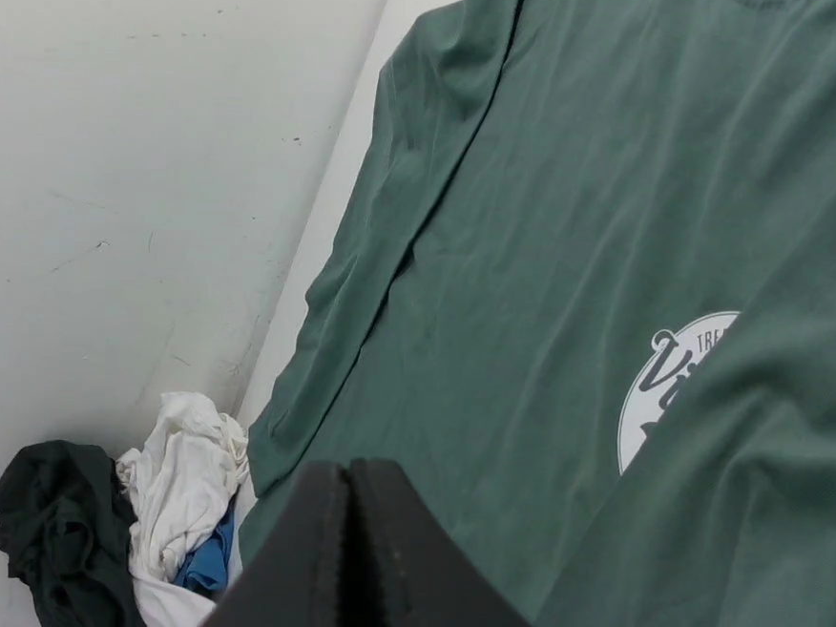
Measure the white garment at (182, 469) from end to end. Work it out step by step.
Physical size ≈ 15.7 cm
Edge pixels: (131, 545), (221, 414)
Apparent size = √((221 − 131)² + (545 − 414)²) = 159 px
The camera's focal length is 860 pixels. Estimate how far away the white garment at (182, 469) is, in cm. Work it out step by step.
Depth = focal length × physical size ÷ apparent size = 860 × 15.7 ÷ 159 = 84.9 cm
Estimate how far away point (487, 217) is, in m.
0.452
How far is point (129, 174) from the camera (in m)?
0.797
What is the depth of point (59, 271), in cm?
83.8
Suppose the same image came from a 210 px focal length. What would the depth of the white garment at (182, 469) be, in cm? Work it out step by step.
Depth = focal length × physical size ÷ apparent size = 210 × 15.7 ÷ 159 = 20.7 cm
